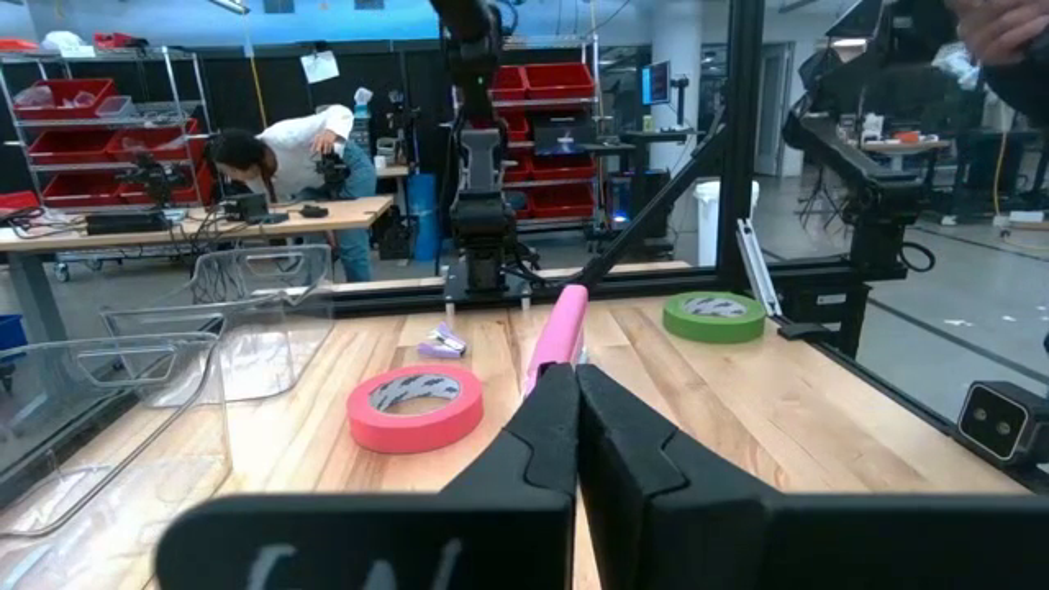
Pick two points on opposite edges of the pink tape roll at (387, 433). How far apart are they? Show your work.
Physical span ≈ 11.3 cm
Edge pixels: (348, 417), (481, 402)
Span in pixels = √((481 − 348)² + (417 − 402)²) = 134 px
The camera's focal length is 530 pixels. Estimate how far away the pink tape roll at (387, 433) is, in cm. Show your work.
Distance from the camera = focal length × physical span / span in pixels = 530 × 11.3 / 134 = 44.7 cm
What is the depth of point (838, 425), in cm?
44.2
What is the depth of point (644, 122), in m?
4.154
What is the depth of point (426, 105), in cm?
478.0
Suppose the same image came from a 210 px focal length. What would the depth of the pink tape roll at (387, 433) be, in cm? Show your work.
Distance from the camera = focal length × physical span / span in pixels = 210 × 11.3 / 134 = 17.7 cm
